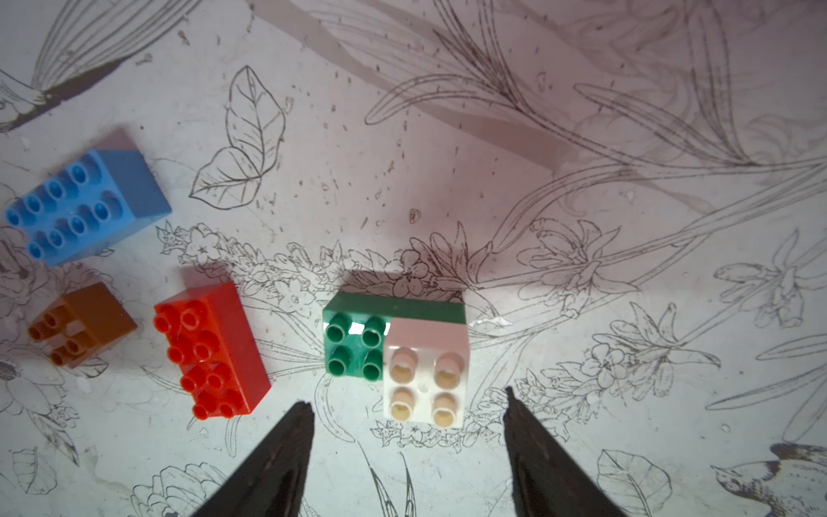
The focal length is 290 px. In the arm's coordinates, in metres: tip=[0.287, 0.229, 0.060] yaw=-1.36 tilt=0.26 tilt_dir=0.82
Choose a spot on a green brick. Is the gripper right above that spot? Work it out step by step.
Green brick: pixel (351, 350)
Spot straight below the gripper: (413, 390)
Gap right in the image ≈ -0.031 m
Gap up in the image ≈ -0.001 m
Image right, in the arm's axes = (cos(yaw), sin(yaw)) = (cos(-1.36), sin(-1.36)) = (0.209, -0.978)
Image up, in the arm's axes = (-sin(yaw), cos(yaw)) = (0.978, 0.209)
Move = gap right · image right + gap up · image up = -0.031 · (0.209, -0.978) + (-0.001) · (0.978, 0.209) = (-0.007, 0.030) m
Target = tip + move = (0.287, 0.229) + (-0.007, 0.030) = (0.280, 0.259) m
Distance to move = √((-0.007)² + 0.030²) = 0.031 m
Lined up (within 0.02 m)? 0.031 ≥ 0.02, so no
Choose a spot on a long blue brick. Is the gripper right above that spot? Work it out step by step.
Long blue brick: pixel (101, 198)
Spot straight below the gripper: (413, 390)
Gap right in the image ≈ -0.142 m
Gap up in the image ≈ 0.061 m
Image right, in the arm's axes = (cos(yaw), sin(yaw)) = (cos(-1.36), sin(-1.36)) = (0.209, -0.978)
Image up, in the arm's axes = (-sin(yaw), cos(yaw)) = (0.978, 0.209)
Move = gap right · image right + gap up · image up = -0.142 · (0.209, -0.978) + 0.061 · (0.978, 0.209) = (0.030, 0.152) m
Target = tip + move = (0.287, 0.229) + (0.030, 0.152) = (0.317, 0.381) m
Distance to move = √(0.030² + 0.152²) = 0.155 m
Lined up (within 0.02 m)? 0.155 ≥ 0.02, so no
